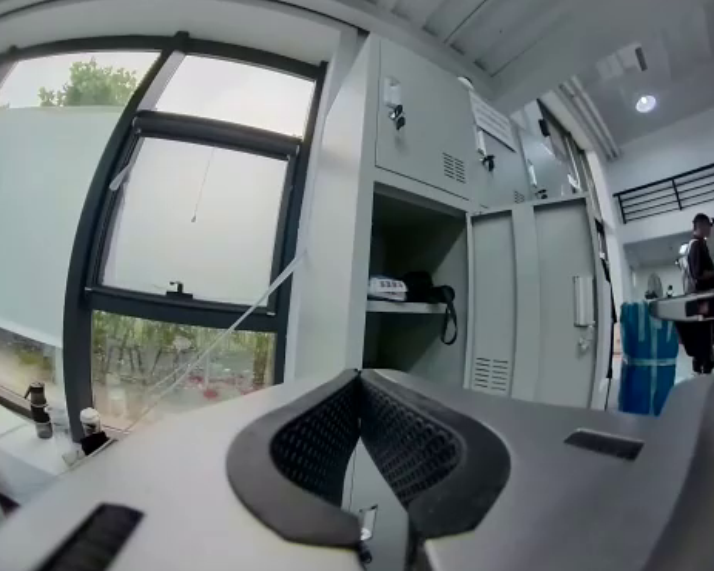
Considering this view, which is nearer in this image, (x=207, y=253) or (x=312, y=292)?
(x=312, y=292)

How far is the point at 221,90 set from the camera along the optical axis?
87.4 cm

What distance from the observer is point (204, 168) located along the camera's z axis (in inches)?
33.49

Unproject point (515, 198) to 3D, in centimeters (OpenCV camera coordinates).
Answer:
(46.3, -24.2, 56.9)

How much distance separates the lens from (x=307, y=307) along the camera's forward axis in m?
0.60

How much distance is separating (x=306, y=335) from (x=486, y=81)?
2069 mm

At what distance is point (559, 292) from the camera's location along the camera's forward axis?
351mm

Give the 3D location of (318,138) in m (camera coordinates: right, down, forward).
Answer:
(-0.186, -0.705, 0.976)

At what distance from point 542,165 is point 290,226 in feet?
3.55

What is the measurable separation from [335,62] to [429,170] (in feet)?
3.19

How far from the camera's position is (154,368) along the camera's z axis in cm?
79.1

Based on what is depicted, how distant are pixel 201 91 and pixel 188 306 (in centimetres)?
110.3

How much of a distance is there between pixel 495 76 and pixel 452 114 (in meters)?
1.62

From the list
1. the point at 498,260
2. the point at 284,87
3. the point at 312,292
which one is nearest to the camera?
the point at 498,260

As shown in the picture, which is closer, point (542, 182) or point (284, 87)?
point (542, 182)

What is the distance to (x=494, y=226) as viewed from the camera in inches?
17.44

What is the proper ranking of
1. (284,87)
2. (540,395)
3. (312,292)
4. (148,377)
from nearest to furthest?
(540,395) → (312,292) → (148,377) → (284,87)

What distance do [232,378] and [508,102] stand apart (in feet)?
8.18

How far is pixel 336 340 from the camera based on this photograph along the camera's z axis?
38.3 cm

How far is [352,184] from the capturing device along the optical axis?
39.2 cm

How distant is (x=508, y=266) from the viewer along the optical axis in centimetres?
41.7

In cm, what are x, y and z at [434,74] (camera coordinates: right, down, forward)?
(21.7, -57.1, 47.2)

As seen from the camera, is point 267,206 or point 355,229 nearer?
point 355,229
